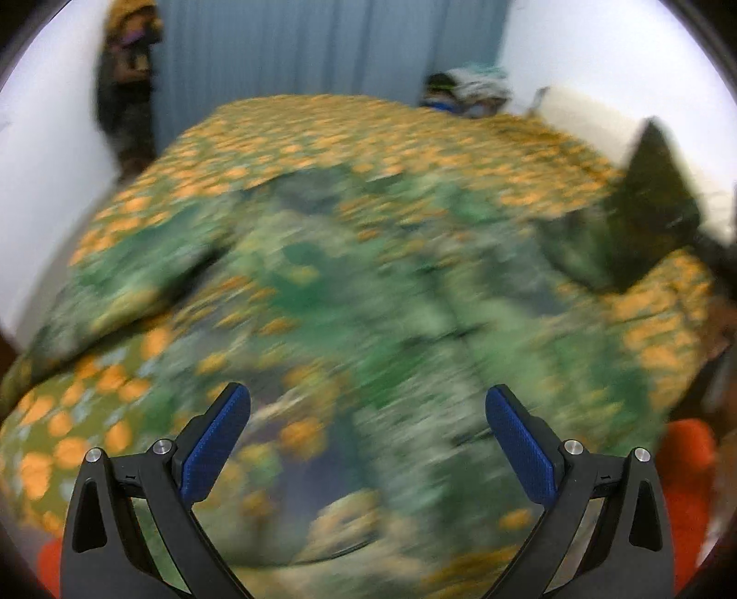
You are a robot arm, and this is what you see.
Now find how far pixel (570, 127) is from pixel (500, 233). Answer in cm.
Roughly 147.6 cm.
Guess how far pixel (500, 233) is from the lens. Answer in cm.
Roughly 40.3 cm.
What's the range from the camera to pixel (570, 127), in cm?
Roughly 106.5 cm.
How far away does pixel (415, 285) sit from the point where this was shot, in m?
Roughly 0.299 m.
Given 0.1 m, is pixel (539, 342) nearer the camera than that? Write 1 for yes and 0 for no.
0
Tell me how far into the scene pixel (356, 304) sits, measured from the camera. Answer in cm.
Roughly 26.9 cm.
